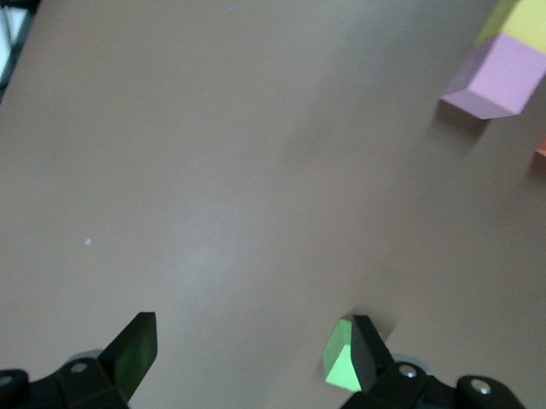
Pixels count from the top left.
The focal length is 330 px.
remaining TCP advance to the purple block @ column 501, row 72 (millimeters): 182
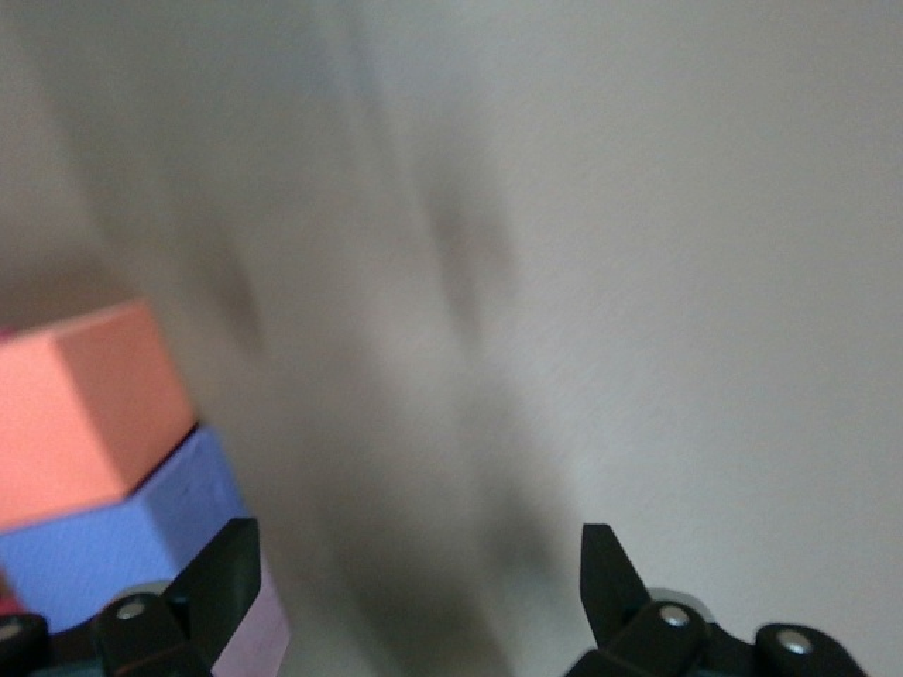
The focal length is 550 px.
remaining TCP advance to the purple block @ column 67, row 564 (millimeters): 28
